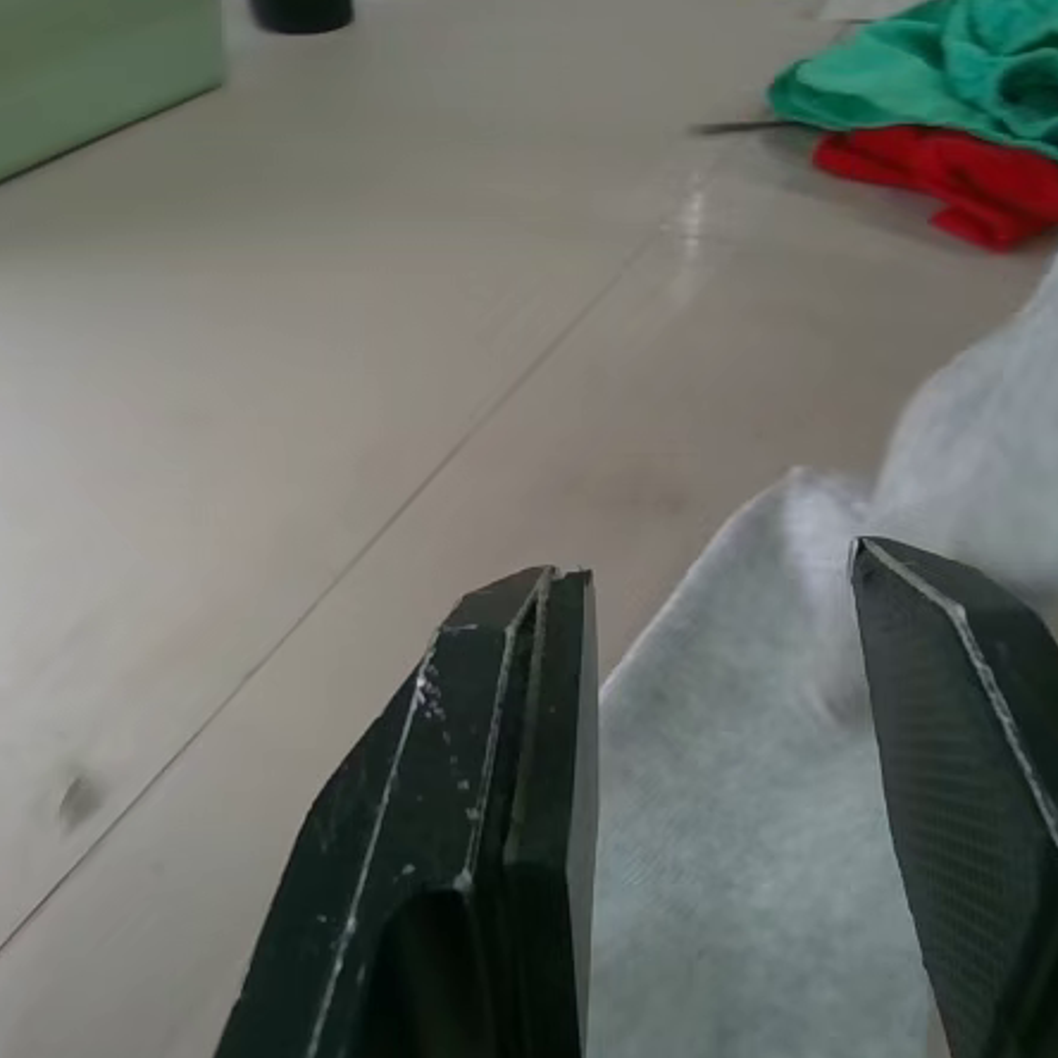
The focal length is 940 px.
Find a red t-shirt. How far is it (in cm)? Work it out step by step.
Position in the image: (944, 182)
Endpoints: (934, 223), (963, 135)
Apparent size = √((963 - 934)² + (223 - 135)²) = 93 px
Actual size ≈ 3.6 cm
Distance = focal length · actual size / apparent size = 940 · 3.6 / 93 = 36.4 cm
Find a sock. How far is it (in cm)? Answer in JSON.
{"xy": [742, 782], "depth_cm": 19.4}
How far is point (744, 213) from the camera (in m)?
0.413
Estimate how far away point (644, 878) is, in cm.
17.8
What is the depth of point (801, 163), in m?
0.453
